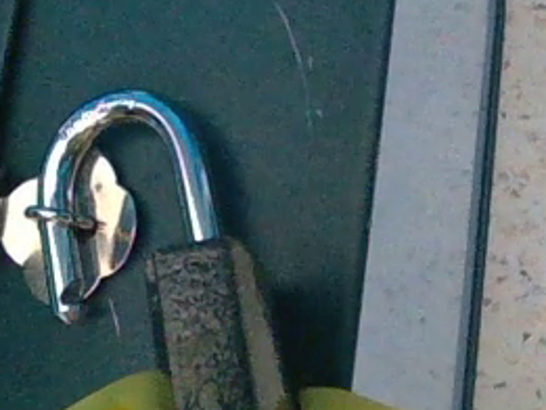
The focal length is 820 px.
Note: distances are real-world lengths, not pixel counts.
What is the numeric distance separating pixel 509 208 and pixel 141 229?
0.13 metres

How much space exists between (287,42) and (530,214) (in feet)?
0.41

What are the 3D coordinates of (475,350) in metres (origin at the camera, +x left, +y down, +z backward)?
(-0.051, 0.036, -0.212)

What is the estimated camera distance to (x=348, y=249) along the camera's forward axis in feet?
0.34

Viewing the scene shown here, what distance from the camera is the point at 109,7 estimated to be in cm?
12.1

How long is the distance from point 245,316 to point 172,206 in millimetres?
38

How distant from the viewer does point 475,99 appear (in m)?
0.19

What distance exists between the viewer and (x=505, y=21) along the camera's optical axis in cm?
22.0

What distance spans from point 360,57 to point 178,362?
49 millimetres

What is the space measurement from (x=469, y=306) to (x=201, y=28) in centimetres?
11.8

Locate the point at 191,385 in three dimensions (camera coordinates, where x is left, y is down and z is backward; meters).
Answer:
(0.008, 0.016, -0.077)

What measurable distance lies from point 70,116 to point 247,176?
28 mm

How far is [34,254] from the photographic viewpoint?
11.7 cm

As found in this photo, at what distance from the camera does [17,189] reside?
12.0cm

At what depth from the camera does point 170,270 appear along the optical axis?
80 millimetres

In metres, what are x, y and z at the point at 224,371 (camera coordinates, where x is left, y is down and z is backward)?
(0.004, 0.015, -0.076)

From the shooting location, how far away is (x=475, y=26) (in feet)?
0.60

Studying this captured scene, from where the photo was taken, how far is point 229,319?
0.08 meters
